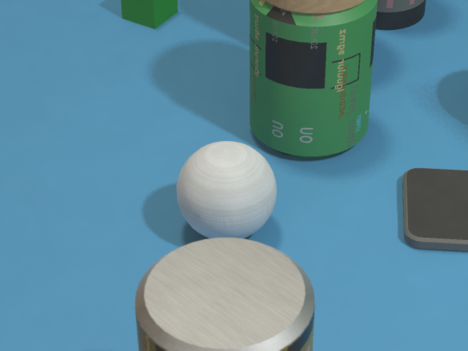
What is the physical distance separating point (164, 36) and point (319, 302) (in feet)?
0.965

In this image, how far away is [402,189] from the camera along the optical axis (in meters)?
0.700

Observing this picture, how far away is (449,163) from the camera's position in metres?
0.724

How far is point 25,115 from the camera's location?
77.0cm

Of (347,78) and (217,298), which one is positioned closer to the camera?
(217,298)

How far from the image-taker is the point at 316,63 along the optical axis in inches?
26.75

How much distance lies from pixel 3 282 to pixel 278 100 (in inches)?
7.71

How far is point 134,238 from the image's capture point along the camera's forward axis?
2.200 feet

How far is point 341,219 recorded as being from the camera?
26.87 inches

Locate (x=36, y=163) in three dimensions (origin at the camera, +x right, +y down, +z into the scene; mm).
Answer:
(-124, -8, 728)

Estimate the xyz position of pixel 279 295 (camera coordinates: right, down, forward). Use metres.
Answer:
(0.019, 0.049, 0.474)

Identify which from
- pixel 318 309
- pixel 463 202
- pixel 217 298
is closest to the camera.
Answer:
pixel 217 298

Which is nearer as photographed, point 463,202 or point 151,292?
point 151,292

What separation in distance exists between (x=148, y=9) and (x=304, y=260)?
0.277 meters

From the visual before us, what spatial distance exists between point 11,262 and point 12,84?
0.606 ft

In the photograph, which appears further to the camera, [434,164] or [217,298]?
[434,164]

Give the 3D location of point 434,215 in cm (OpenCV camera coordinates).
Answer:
(11.6, 2.3, 67.1)

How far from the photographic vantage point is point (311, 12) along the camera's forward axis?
0.662m

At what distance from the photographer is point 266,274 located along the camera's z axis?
484mm

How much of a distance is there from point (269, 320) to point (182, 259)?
0.051 meters

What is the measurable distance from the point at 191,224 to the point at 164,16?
0.259 m

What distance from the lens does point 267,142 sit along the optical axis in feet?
2.392

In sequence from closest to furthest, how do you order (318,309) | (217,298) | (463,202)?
1. (217,298)
2. (318,309)
3. (463,202)
